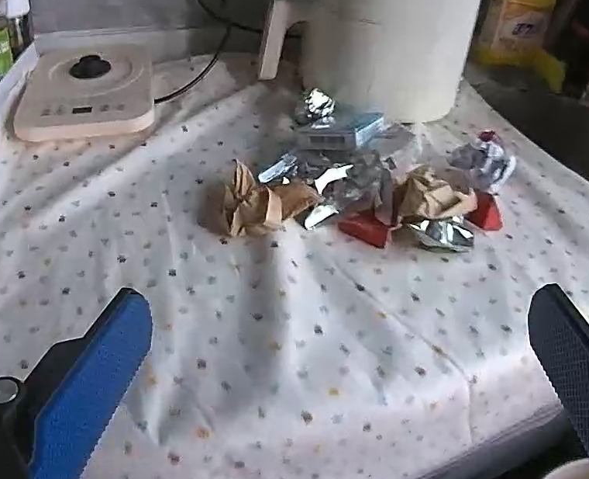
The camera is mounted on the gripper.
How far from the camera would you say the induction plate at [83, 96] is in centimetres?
51.8

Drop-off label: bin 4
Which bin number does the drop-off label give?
The label gives bin 4.

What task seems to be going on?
The gripper seems to be getting ready to pick up or sort the pile of rubbish on the table.

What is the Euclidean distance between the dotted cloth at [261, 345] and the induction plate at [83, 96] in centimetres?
38.1

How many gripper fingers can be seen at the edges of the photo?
Two gripper fingers can be seen.

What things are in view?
There is a pile of crumpled brown paper, foil, clear plastic and red pieces with a light blue box, plus a flat cream cooker-like appliance, a large white appliance with a handle, and a patterned tablecloth.

